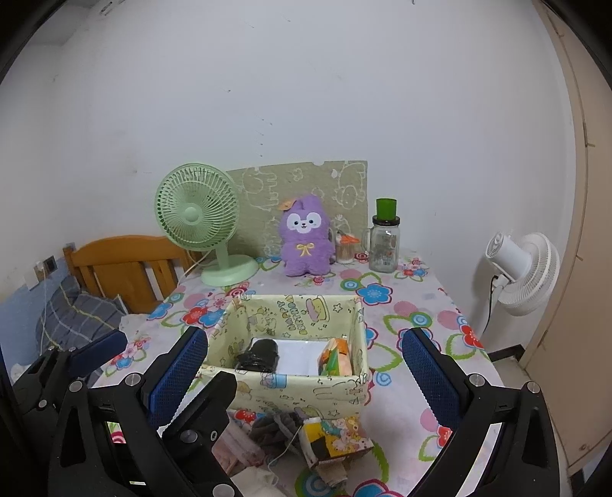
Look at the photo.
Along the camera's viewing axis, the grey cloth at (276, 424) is 22.0 cm out.
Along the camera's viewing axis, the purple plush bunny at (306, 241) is 59.2 cm out.
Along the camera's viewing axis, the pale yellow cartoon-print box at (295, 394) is 22.3 cm out.
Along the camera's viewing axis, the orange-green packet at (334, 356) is 28.3 cm out.
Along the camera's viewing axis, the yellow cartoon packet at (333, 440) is 19.2 cm out.
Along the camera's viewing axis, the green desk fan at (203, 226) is 49.0 cm out.
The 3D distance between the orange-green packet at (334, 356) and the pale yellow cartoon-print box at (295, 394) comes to 8.0 cm.
